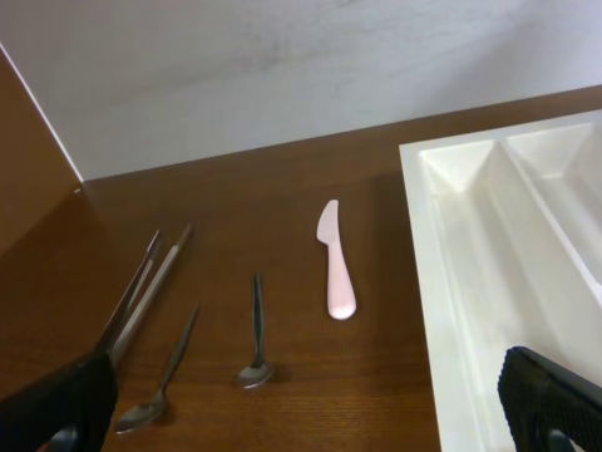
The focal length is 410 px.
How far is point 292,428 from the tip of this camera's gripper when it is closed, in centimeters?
17.9

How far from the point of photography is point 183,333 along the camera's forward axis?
13.42 inches

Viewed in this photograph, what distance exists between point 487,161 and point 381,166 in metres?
0.13

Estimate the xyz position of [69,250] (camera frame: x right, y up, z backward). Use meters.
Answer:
(-0.292, -0.031, -0.518)

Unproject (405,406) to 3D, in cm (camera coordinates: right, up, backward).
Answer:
(6.3, -10.8, -24.2)

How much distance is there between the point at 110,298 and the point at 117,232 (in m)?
0.13

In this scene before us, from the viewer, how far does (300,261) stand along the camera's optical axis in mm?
379

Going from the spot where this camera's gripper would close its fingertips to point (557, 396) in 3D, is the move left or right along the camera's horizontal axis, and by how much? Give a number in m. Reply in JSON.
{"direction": "right", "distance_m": 0.046}

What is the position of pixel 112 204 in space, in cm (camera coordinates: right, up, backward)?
(-27.6, 3.2, -60.0)

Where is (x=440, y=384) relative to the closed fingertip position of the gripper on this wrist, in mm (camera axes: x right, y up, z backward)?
(64, -40, -91)

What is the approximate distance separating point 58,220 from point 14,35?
0.882 ft

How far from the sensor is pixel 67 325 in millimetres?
394

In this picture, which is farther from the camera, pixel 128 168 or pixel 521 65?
pixel 128 168

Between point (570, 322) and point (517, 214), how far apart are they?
0.10m

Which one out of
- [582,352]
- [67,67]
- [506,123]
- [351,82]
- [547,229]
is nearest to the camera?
[582,352]

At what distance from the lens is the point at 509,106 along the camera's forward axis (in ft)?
1.73

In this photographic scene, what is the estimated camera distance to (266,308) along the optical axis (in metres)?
0.34

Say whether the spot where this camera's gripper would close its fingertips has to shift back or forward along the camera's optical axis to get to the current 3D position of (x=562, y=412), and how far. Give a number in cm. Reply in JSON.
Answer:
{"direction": "back", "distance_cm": 2.3}

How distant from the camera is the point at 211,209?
50.9cm

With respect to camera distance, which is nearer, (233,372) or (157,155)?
(233,372)

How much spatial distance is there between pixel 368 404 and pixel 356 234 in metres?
0.17

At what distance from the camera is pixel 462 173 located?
390 mm

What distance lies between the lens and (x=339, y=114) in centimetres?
57.6

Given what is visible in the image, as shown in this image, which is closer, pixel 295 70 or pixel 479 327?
pixel 479 327

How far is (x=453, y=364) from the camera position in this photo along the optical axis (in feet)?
0.63

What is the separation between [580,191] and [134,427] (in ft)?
1.33

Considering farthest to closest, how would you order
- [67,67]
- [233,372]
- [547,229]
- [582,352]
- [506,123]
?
[67,67], [506,123], [233,372], [547,229], [582,352]
